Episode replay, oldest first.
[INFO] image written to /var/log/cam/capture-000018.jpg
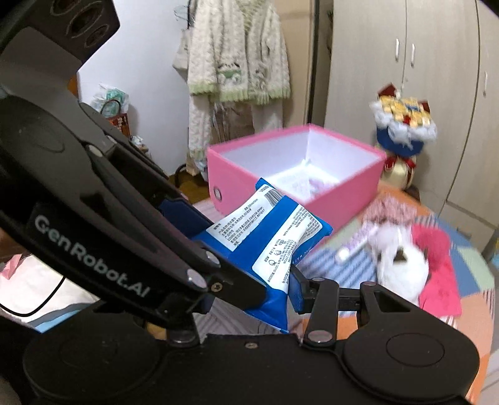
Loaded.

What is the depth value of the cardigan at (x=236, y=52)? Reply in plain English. Measured from the camera, the cardigan at (x=236, y=52) is 89.2 centimetres away.
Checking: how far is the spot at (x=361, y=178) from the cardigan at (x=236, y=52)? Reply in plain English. The 3D distance between the spot at (x=361, y=178) and the cardigan at (x=236, y=52) comes to 92.9 centimetres.
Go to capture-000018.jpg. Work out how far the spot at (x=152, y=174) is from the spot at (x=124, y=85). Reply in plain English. The direct distance between the spot at (x=152, y=174) and the spot at (x=124, y=85) works out to 148.8 centimetres.
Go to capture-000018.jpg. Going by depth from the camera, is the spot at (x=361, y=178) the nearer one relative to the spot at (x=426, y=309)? No
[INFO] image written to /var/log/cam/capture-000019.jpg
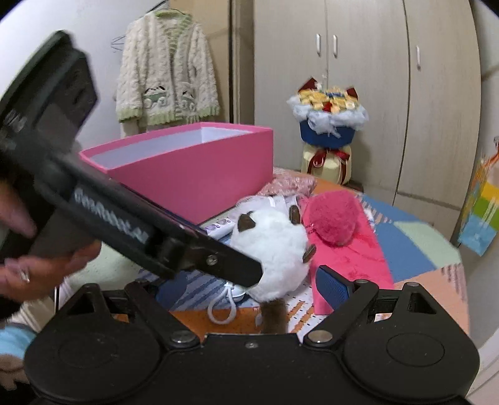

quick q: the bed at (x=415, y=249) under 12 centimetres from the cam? No
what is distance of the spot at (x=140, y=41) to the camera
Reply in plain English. Relative to the camera, the spot at (x=140, y=41) sits at a depth of 76.9 centimetres.
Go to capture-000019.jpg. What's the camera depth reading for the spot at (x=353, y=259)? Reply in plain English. The camera sees the spot at (x=353, y=259) at a depth of 22.7 centimetres.
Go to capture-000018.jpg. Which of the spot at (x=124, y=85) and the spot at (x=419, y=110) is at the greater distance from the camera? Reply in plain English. Of the spot at (x=124, y=85) and the spot at (x=419, y=110), the more distant from the viewpoint is the spot at (x=124, y=85).
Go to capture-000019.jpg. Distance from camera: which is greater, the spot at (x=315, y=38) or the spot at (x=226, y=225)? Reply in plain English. Of the spot at (x=315, y=38) and the spot at (x=226, y=225), the more distant from the viewpoint is the spot at (x=315, y=38).
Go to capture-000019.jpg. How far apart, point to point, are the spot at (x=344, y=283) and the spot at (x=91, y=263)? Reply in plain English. The straight-line distance between the spot at (x=344, y=283) and the spot at (x=91, y=263) is 27.6 centimetres.
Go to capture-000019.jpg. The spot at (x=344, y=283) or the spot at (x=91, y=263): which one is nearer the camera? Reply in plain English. Of the spot at (x=91, y=263) and the spot at (x=344, y=283), the one nearer the lens is the spot at (x=344, y=283).
